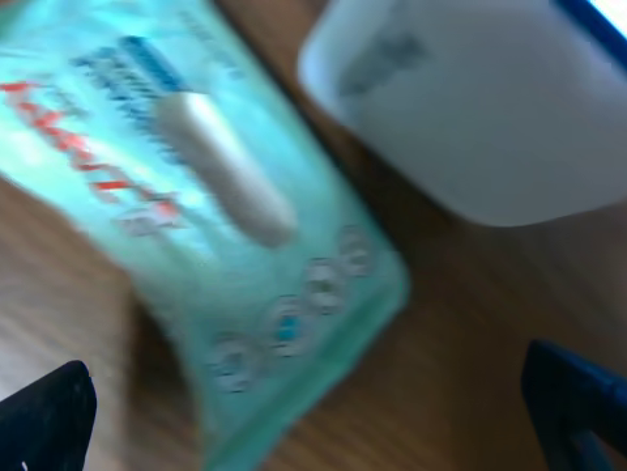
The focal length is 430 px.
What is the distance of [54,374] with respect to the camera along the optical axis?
0.266ft

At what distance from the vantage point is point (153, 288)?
12.1 cm

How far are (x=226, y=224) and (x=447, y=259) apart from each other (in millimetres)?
77

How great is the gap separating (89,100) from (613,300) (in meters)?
0.201

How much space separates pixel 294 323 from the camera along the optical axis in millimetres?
133

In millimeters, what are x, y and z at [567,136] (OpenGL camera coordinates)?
(58, 22, -98)

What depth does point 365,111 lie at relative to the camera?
0.127 meters

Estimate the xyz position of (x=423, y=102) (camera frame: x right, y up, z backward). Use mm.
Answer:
(28, 34, -111)

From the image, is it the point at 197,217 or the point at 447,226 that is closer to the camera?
the point at 197,217

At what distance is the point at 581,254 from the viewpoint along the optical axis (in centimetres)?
16.8

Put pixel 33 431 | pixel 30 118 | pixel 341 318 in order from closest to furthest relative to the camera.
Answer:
pixel 33 431
pixel 30 118
pixel 341 318

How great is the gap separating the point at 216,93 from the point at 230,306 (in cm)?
6.4

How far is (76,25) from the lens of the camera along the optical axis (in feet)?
0.376

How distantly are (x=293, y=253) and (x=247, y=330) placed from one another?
2.7 centimetres

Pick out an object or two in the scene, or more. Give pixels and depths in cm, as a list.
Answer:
- scanner (507, 106): 9.9 cm
- green packet (180, 183): 12.3 cm

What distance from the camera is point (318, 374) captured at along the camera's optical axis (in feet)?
0.443

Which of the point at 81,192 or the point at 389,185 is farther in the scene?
the point at 389,185

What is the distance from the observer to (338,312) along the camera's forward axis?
0.138 metres
